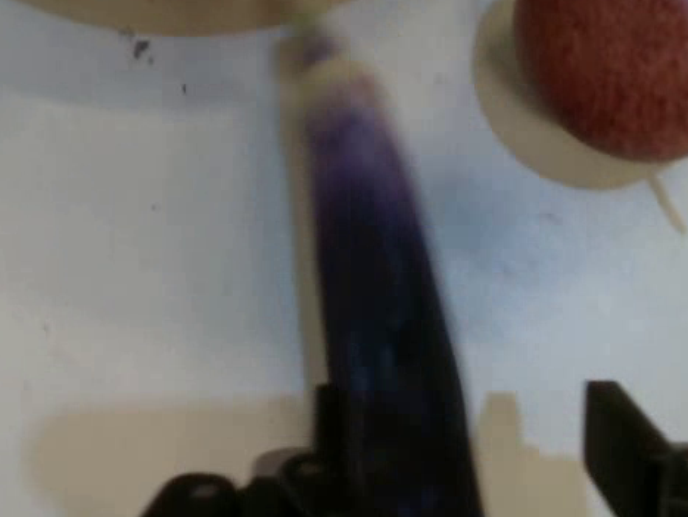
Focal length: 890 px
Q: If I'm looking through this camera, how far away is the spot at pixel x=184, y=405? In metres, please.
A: 0.252 m.
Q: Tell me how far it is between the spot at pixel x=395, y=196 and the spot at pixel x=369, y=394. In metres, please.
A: 0.058 m.
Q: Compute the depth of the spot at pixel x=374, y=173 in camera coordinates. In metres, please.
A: 0.257 m.
